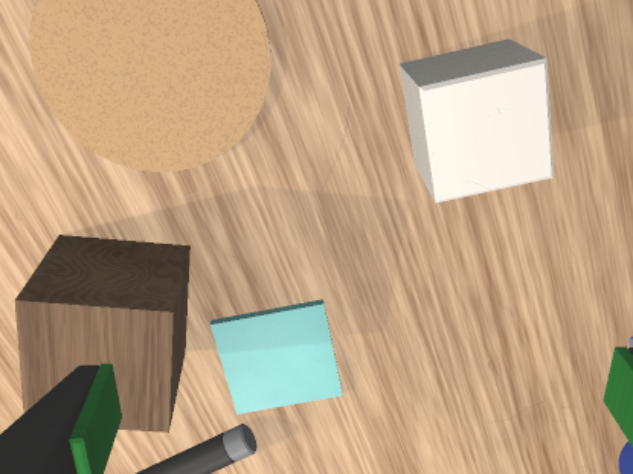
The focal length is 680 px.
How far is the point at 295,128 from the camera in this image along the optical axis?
275 mm

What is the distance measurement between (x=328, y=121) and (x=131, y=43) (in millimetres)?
81

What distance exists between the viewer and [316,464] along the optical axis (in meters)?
0.35

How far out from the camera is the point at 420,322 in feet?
1.04

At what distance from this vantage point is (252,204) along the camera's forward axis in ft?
0.95

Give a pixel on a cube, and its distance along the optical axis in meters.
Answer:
[107, 322], 0.245 meters

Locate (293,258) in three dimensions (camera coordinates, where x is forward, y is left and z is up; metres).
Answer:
(0.300, 0.010, -0.009)

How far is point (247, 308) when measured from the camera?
1.015 ft

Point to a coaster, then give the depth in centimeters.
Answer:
(151,63), 25.7 centimeters

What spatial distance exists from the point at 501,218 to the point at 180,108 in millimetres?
143

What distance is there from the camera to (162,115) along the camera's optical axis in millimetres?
266

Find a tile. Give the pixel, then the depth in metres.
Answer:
(278, 357), 0.316 metres

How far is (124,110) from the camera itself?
0.26 meters

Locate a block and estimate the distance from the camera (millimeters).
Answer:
(479,119), 234 millimeters

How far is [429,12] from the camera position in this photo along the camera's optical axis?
26.0 cm

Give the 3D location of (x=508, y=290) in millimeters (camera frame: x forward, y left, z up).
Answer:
(313, -88, -24)

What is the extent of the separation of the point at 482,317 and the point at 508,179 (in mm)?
95
